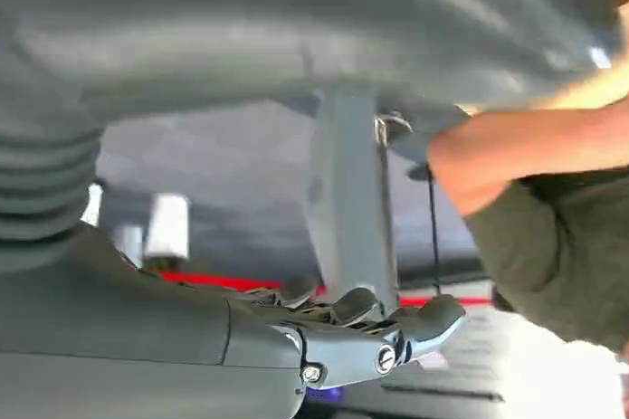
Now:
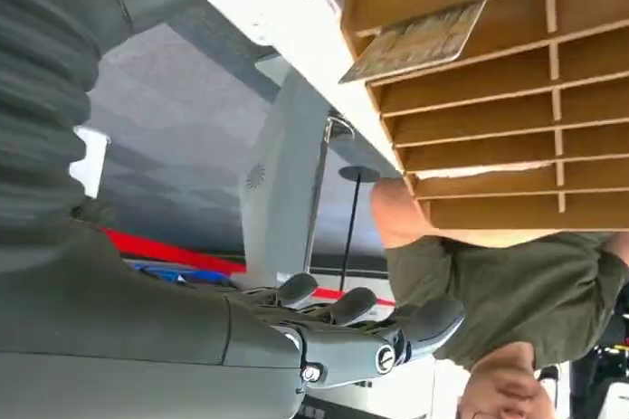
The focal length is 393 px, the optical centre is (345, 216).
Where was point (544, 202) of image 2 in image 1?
out of view
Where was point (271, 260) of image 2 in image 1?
[349, 278]
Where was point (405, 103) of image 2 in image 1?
out of view
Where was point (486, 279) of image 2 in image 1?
[607, 223]
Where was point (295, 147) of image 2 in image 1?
[348, 151]
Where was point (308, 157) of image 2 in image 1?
[364, 158]
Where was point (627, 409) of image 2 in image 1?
out of view
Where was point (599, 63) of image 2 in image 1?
out of view
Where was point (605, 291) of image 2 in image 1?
out of view
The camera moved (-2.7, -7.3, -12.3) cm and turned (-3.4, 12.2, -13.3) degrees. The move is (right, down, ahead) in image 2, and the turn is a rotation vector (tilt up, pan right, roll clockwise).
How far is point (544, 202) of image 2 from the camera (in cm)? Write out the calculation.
In image 1: out of view, so can't triangulate
Estimated depth: about 27.3 cm
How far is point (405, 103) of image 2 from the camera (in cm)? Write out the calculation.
In image 1: out of view, so can't triangulate
Estimated depth: about 23.7 cm
